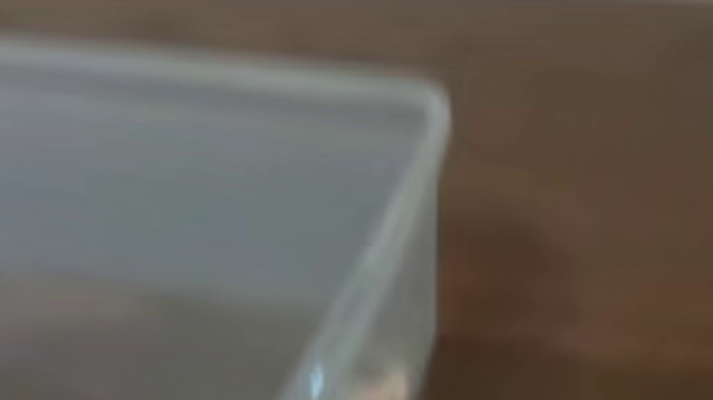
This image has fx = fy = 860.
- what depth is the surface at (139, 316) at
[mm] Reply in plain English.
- The surface at (139, 316) lies at roughly 354 mm from the camera.
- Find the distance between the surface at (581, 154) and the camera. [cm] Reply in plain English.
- The surface at (581, 154) lies at roughly 41.3 cm from the camera.
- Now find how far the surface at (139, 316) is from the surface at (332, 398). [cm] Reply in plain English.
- The 3D distance between the surface at (332, 398) and the surface at (139, 316) comes to 18.3 cm.
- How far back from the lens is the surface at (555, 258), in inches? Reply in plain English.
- In camera coordinates, the surface at (555, 258) has a depth of 13.8 in.
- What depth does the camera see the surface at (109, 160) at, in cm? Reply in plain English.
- The camera is separated from the surface at (109, 160) by 32.6 cm.
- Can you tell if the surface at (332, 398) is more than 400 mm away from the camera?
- Nope
